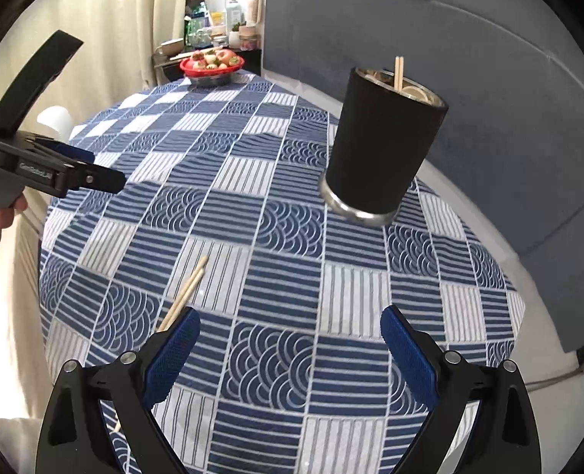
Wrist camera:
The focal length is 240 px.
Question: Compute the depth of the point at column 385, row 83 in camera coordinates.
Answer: about 215 mm

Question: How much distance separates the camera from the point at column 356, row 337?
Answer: about 193 mm

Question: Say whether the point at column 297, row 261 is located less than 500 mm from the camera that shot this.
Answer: yes

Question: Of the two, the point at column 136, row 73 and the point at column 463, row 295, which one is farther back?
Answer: the point at column 136, row 73

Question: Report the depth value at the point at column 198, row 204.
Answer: about 267 mm

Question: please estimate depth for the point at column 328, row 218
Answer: about 272 mm

